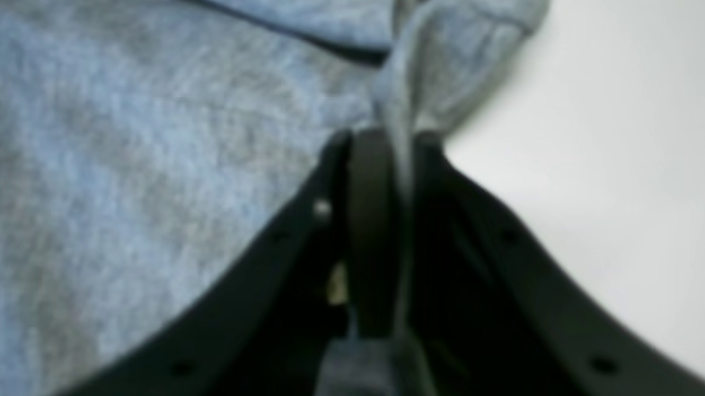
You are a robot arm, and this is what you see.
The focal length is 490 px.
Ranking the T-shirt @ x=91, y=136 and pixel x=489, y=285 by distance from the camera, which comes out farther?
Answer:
Probably the T-shirt @ x=91, y=136.
